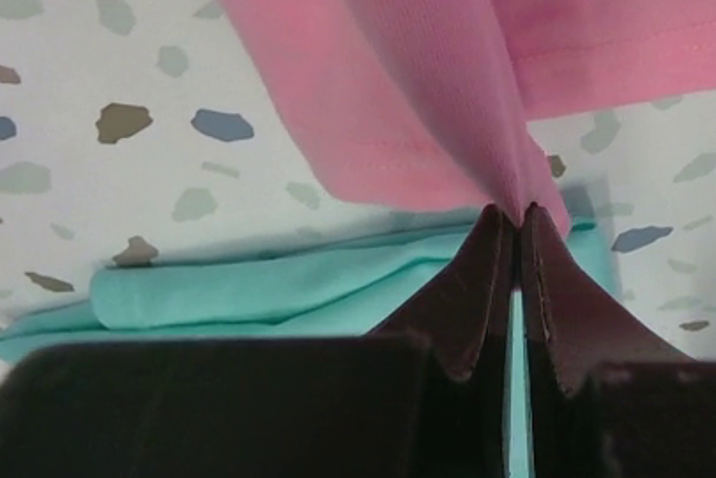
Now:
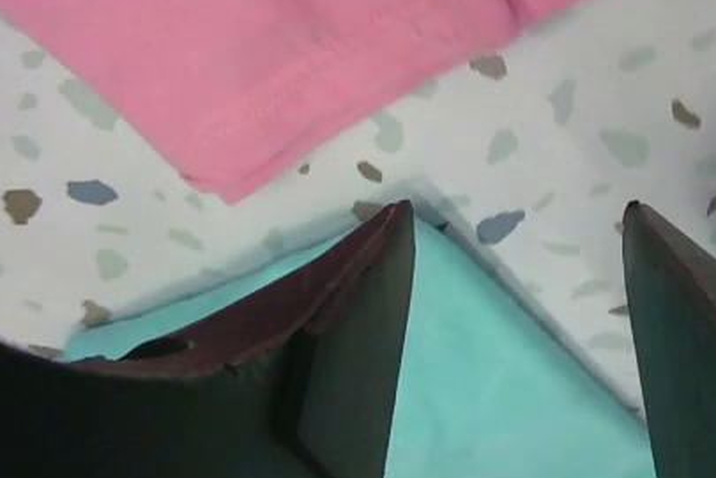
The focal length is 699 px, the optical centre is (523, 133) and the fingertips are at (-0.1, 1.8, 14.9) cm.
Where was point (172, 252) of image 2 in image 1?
[277, 204]
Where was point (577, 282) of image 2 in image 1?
[674, 296]
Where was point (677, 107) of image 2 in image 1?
out of view
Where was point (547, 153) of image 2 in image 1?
out of view
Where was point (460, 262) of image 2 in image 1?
[589, 263]
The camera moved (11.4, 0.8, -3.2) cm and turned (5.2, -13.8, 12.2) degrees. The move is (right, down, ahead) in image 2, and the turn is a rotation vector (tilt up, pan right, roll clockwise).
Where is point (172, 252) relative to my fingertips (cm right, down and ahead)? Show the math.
In image 1: (277, 204)
Lens distortion: small
Corrected for the turn = (277, 204) rotated by (-5.2, 13.8, -12.2) degrees = (477, 295)
Disparity in x = 477 - 172 = 305 px
Pixels from centre = 477 - 523 = -46 px
Depth = (focal length * move right - pixels from centre * move ahead) / disparity = (699 * 11.4 - (-46) * (-3.2)) / 305 = (7968.6 - 147.2) / 305 = 7821.4 / 305 = 25.6 cm
Right of the camera: about -13.0 cm
Down from the camera: about 4.4 cm
Offset = (right, down, depth) - fingertips = (-13.0, 4.4, 25.6) - (-0.1, 1.8, 14.9) = (-12.9, 2.6, 10.7) cm
Would closing now pinch that exact spot? no
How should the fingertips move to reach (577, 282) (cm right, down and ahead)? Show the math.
In image 1: (674, 296)
Lens distortion: small
Corrected for the turn = (674, 296) rotated by (-5.2, 13.8, -12.2) degrees = (913, 324)
Disparity in x = 913 - 577 = 336 px
Pixels from centre = 913 - 523 = 390 px
Depth = (focal length * move right - pixels from centre * move ahead) / disparity = (699 * 11.4 - 390 * (-3.2)) / 336 = (7968.6 - (-1248)) / 336 = 9216.6 / 336 = 27.4 cm
Right of the camera = (x - centre x) * depth / focal length = (577 - 523) * 27.4 / 699 = 2.1 cm
Down from the camera = (y - centre y) * depth / focal length = (282 - 133) * 27.4 / 699 = 5.8 cm
Offset = (right, down, depth) - fingertips = (2.1, 5.8, 27.4) - (-0.1, 1.8, 14.9) = (2.2, 4.0, 12.5) cm
Would closing now pinch that exact spot? no
